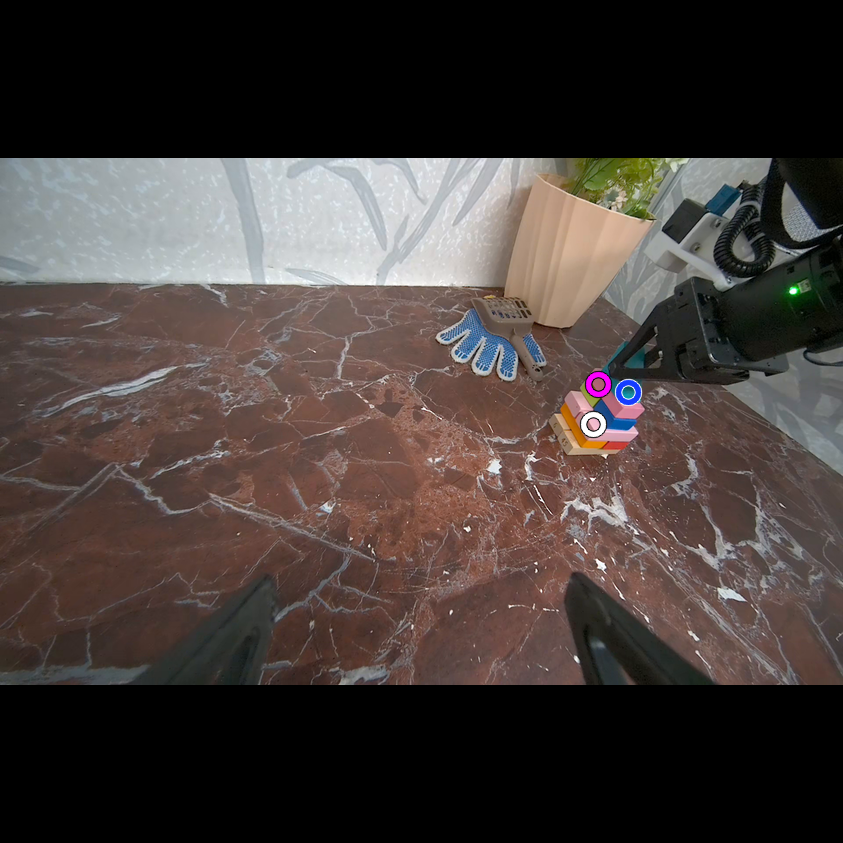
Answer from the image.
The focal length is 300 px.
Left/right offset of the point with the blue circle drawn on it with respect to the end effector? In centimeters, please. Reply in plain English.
22.5 cm to the right, more or less.
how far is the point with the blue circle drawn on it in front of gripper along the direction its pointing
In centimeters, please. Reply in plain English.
Around 22.9 cm to go.
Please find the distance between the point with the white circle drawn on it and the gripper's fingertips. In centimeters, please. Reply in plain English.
Around 30.6 cm to the point with the white circle drawn on it.
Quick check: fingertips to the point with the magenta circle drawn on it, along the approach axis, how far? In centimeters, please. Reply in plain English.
Roughly 25.5 cm ahead of the tips.
